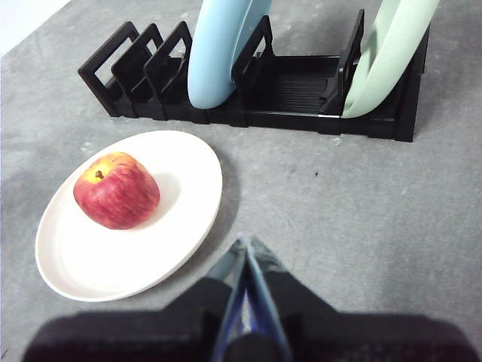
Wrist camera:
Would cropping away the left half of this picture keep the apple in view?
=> no
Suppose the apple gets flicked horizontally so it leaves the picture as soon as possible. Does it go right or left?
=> left
